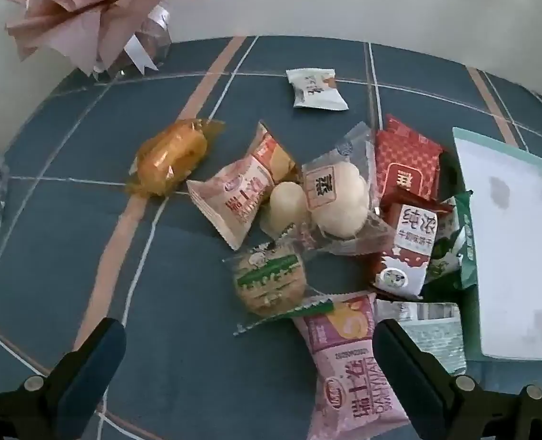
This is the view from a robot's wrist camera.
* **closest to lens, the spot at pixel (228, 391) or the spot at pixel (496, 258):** The spot at pixel (228, 391)
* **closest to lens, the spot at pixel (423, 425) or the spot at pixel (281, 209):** The spot at pixel (423, 425)
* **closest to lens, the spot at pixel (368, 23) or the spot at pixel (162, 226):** The spot at pixel (162, 226)
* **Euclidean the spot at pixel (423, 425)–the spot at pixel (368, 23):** 54 cm
